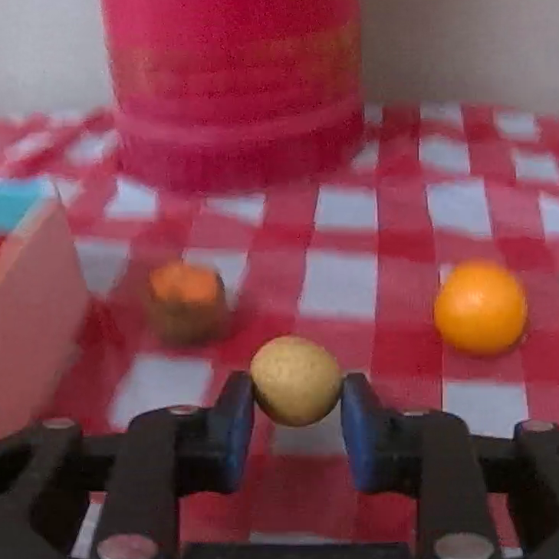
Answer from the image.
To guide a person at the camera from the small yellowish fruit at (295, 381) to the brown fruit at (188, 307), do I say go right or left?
left
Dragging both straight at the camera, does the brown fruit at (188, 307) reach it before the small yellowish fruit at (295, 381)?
no
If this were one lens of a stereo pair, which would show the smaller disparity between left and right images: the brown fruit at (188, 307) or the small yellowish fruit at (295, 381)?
the brown fruit
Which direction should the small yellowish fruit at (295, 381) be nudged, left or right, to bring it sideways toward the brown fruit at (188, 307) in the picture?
left
